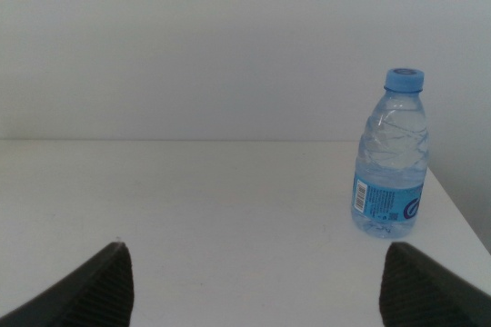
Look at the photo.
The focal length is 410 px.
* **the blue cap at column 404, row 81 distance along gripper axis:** 255 millimetres
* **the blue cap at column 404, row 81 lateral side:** right
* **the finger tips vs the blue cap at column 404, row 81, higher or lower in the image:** lower
